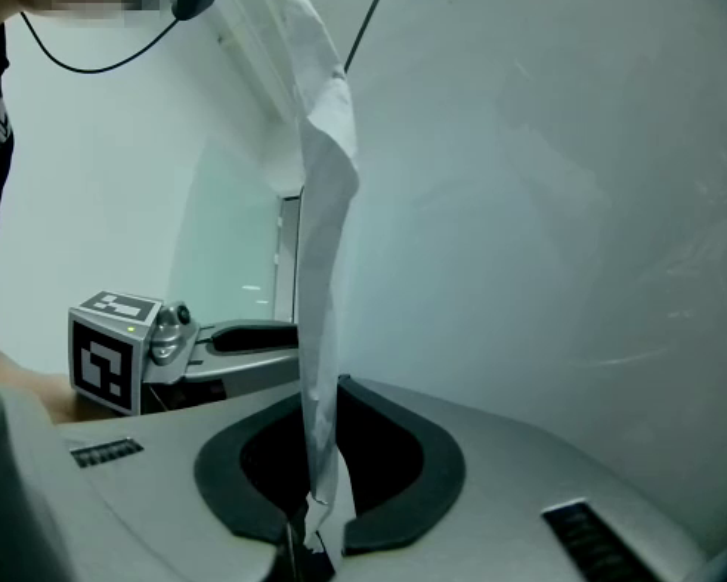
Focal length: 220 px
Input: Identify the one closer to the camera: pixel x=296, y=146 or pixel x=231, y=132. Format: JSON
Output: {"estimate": "pixel x=231, y=132"}
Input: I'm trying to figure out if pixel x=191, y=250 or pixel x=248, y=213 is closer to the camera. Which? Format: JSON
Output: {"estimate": "pixel x=191, y=250"}
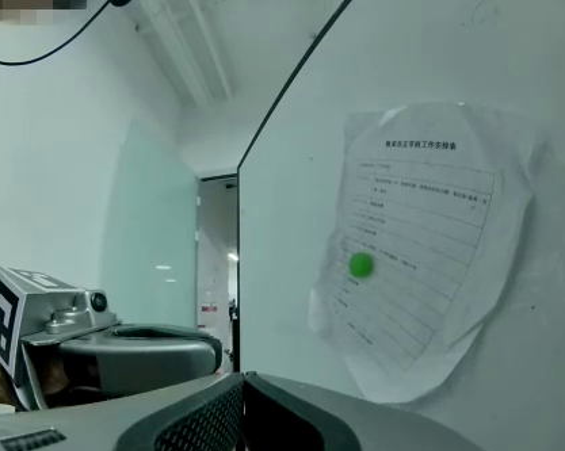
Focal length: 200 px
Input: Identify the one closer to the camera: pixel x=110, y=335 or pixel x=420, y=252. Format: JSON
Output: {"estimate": "pixel x=110, y=335"}
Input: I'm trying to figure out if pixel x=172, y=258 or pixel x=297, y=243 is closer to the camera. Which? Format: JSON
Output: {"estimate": "pixel x=297, y=243"}
